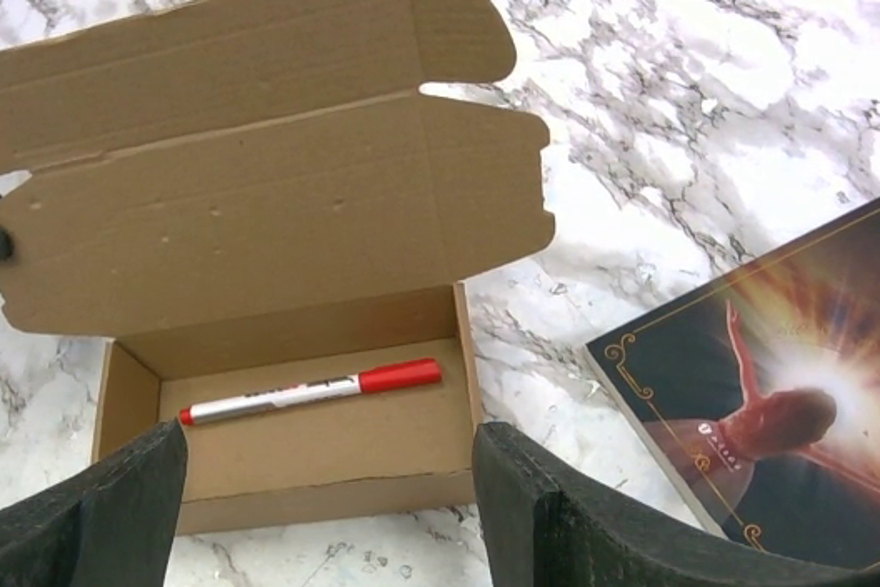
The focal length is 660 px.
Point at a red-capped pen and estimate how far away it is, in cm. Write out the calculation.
Position in the image: (412, 374)
Edge pixels: (181, 414), (440, 368)
Size in pixels = sqrt((440 - 181)^2 + (414 - 368)^2) = 263 px
Actual size: about 14.1 cm
Depth = focal length * actual size / size in pixels = 660 * 14.1 / 263 = 35.4 cm
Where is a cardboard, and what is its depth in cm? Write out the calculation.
Position in the image: (249, 204)
Edge pixels: (193, 2), (328, 517)
Size in pixels = sqrt((328 - 193)^2 + (517 - 2)^2) = 532 px
Actual size: about 21.9 cm
Depth = focal length * actual size / size in pixels = 660 * 21.9 / 532 = 27.2 cm
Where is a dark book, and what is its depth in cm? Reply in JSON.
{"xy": [749, 382], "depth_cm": 29.6}
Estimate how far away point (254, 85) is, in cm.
24.9
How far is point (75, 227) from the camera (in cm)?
29.1
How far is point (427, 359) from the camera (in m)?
0.335
